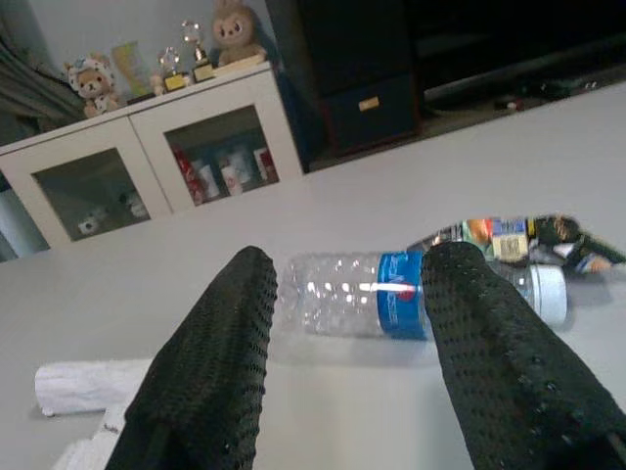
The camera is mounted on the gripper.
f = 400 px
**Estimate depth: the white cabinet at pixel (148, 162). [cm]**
about 97.7 cm

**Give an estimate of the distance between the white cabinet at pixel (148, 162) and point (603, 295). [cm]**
about 97.5 cm

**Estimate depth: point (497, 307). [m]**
about 0.069 m

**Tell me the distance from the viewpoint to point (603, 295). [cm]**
about 21.7 cm

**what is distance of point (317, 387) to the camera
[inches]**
about 8.5 in

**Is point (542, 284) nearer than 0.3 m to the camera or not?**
yes

